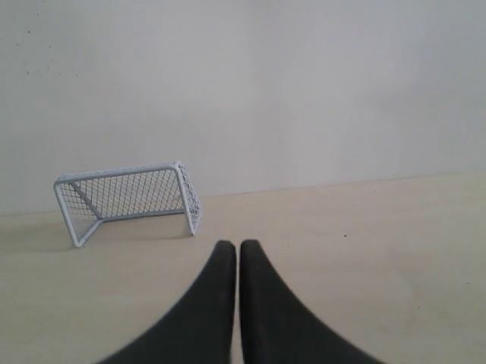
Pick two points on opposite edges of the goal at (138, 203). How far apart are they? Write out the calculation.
Actual span: about 22.3 cm
Endpoints: (62, 213), (197, 196)
Span in the image = sqrt((197 - 62)^2 + (213 - 196)^2) = 136 px
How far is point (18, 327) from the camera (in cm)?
46.5
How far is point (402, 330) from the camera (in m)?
0.38
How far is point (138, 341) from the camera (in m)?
0.07
